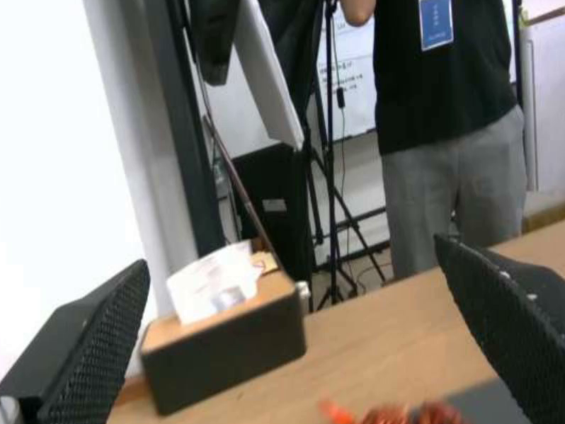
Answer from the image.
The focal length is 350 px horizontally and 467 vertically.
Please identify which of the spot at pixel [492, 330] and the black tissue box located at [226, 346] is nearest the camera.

the spot at pixel [492, 330]

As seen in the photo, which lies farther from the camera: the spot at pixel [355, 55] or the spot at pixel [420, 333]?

the spot at pixel [355, 55]

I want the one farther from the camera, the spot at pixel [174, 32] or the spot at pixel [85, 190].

the spot at pixel [174, 32]

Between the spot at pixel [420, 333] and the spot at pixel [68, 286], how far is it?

roughly 52.1 centimetres

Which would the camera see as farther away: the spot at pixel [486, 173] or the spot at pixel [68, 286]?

the spot at pixel [486, 173]

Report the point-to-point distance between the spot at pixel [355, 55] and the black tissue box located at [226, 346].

roughly 224.2 centimetres

